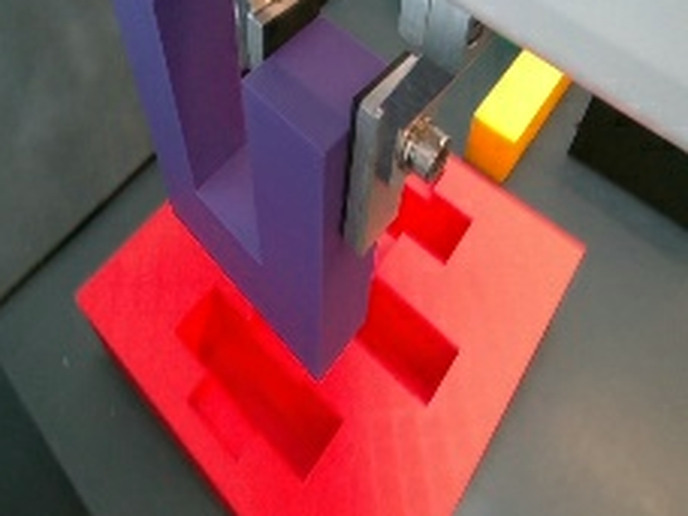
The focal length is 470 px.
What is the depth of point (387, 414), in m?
0.26
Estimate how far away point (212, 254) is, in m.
0.22
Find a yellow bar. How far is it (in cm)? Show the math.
Location: (511, 116)
Edges: (487, 99), (535, 131)
Span in the image = sqrt((535 - 487)^2 + (131 - 99)^2) = 58 px
Actual span ≈ 4.4 cm
Depth = focal length * actual span / span in the image = 470 * 4.4 / 58 = 35.7 cm
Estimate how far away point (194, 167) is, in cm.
19.0
